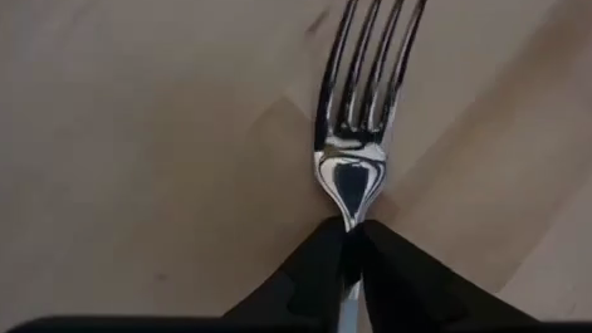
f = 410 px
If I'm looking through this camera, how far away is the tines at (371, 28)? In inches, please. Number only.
2.9
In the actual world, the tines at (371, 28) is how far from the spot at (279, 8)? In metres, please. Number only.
0.017
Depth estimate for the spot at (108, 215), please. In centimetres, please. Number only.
7.1
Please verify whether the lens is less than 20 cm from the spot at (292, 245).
yes
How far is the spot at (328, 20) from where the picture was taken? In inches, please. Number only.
2.9
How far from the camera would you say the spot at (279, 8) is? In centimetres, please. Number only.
7.1
